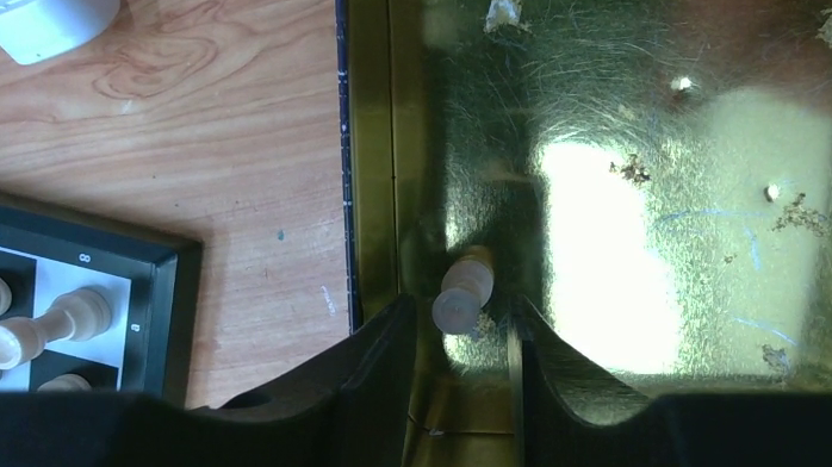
* **end effector lateral offset to the gold tray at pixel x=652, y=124:** Right: 6.0 cm.
* **end effector to the gold tray axial:** 5.1 cm.
